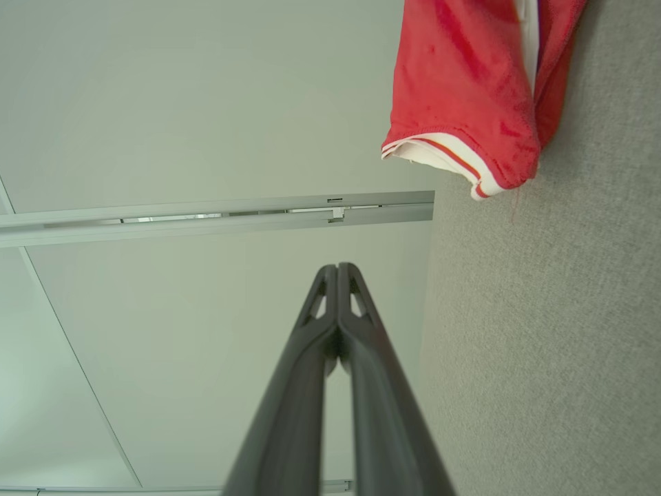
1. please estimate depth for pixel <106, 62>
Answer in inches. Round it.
The camera is 19 inches from pixel <106, 62>.
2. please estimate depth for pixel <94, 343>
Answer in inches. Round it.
The camera is 26 inches from pixel <94, 343>.
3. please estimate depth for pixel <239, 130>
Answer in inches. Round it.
The camera is 20 inches from pixel <239, 130>.
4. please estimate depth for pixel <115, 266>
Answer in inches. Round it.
The camera is 24 inches from pixel <115, 266>.
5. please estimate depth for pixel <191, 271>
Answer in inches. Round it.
The camera is 24 inches from pixel <191, 271>.
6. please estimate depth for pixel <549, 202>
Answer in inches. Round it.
The camera is 7 inches from pixel <549, 202>.
